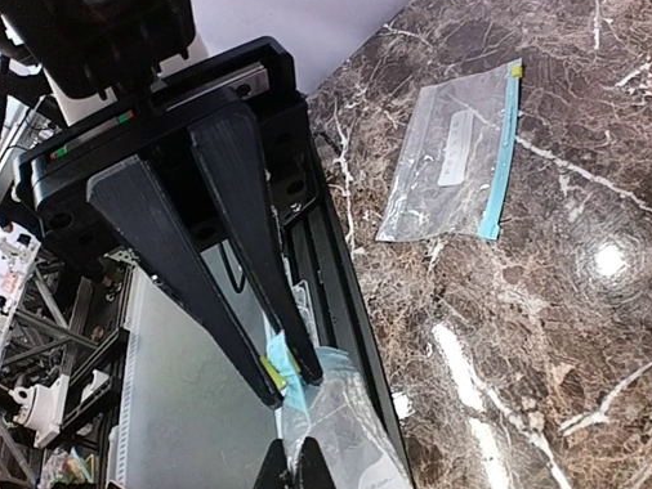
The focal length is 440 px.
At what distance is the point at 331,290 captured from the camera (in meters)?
0.443

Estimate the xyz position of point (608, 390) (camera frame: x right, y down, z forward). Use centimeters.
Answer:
(17.2, 8.8, 22.1)

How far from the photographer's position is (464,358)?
0.306 metres

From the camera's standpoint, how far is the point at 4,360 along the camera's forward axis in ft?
8.597

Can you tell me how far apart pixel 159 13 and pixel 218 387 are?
0.479 m

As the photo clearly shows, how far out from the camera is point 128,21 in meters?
0.076

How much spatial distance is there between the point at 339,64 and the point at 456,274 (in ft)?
1.617

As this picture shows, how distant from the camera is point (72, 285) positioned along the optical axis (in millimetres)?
3516

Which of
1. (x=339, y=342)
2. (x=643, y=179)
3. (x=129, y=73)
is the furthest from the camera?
(x=339, y=342)

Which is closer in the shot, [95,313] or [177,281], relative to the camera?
[177,281]

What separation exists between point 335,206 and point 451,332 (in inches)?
9.02

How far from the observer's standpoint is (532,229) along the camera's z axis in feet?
1.024

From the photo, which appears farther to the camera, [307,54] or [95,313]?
[95,313]

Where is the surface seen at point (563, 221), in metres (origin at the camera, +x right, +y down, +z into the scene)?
(0.176, -0.016, 0.296)

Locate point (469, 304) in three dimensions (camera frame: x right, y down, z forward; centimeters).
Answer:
(11.0, 4.6, 32.5)

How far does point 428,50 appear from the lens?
522 millimetres

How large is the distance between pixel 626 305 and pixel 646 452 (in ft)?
0.303

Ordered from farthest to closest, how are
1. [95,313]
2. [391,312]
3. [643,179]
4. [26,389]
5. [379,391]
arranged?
[95,313]
[26,389]
[391,312]
[379,391]
[643,179]

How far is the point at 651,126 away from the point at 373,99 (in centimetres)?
36.0

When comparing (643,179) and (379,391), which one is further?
(379,391)

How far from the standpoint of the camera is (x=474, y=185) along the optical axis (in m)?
0.371

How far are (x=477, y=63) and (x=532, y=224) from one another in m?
0.223

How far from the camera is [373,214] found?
0.454m
